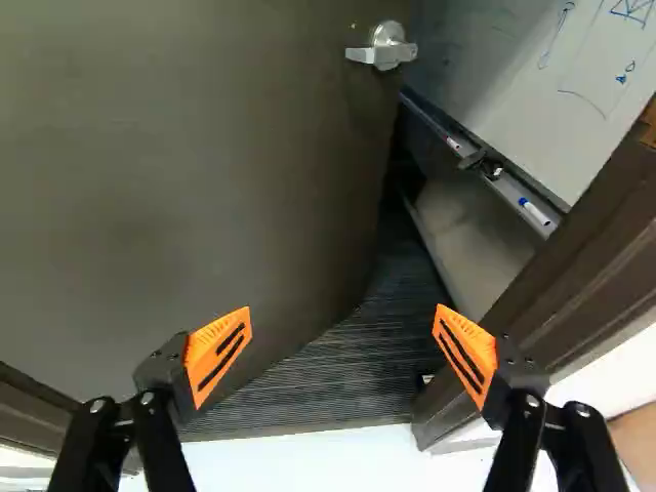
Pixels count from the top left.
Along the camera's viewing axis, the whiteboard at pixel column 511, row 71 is 30.0 in out.
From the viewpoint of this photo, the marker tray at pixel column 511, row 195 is 29.3 in away.
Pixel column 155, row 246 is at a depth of 18.3 in.
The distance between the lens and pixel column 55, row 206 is 13.5 in.
